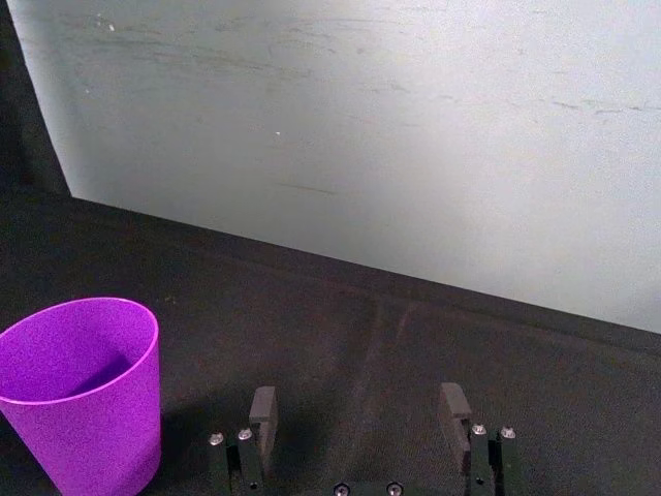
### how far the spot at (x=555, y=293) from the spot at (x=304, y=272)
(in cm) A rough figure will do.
around 49 cm

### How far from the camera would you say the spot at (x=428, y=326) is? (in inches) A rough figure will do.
around 13 in

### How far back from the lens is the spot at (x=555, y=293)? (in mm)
around 665 mm

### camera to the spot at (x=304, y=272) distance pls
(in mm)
around 381 mm

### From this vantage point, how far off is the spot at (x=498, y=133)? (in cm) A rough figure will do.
around 59 cm

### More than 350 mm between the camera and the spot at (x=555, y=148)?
yes

